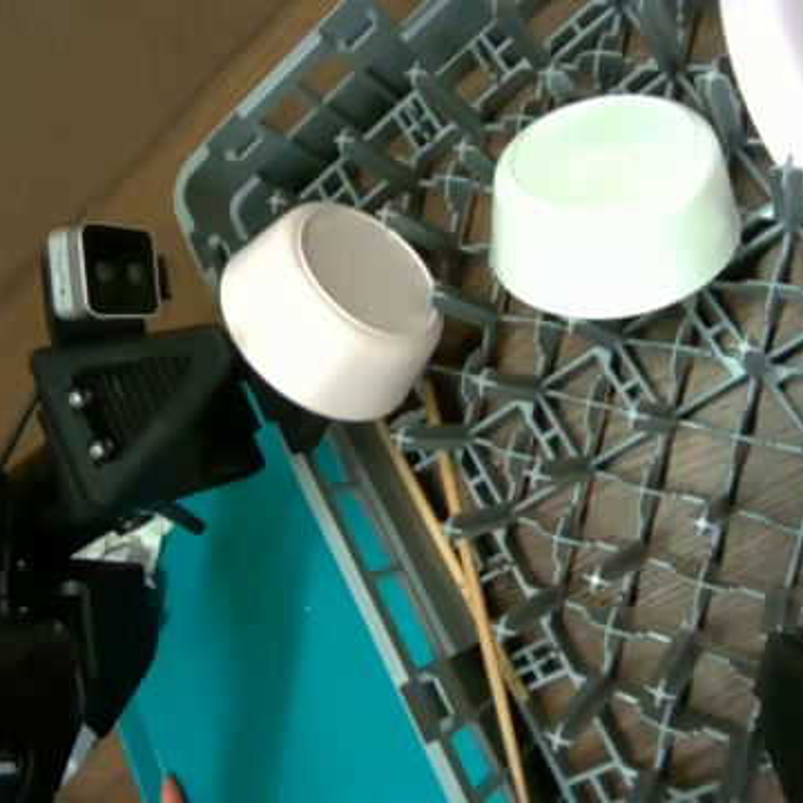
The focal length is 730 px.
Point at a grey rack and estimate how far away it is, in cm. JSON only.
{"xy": [627, 422], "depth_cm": 39.8}
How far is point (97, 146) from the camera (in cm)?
58.9
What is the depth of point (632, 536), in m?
0.40
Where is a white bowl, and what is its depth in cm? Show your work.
Pixel: (612, 204)
Edges: (494, 207), (734, 207)
Size in the image = 734 − 494 = 240 px
Actual size ≈ 10.9 cm
Depth = focal length × actual size / size in the image = 730 × 10.9 / 240 = 33.2 cm
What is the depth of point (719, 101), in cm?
35.2
